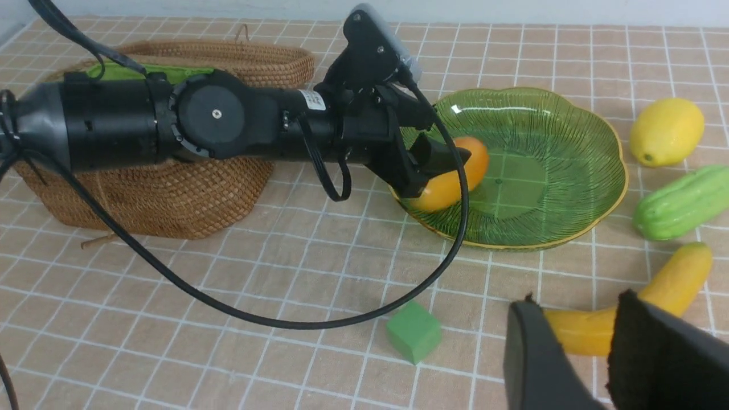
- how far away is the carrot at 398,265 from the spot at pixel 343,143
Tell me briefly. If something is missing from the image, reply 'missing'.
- missing
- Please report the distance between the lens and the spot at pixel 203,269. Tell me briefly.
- The distance between the lens and the spot at pixel 203,269 is 0.563 m.
